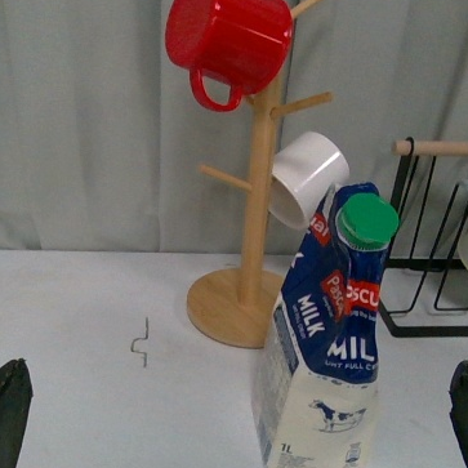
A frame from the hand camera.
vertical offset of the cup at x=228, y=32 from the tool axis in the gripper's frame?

Move the gripper 2.7 cm up.

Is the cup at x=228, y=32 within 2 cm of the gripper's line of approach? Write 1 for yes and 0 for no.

0

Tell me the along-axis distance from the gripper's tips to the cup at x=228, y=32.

The cup at x=228, y=32 is 30.1 cm ahead.

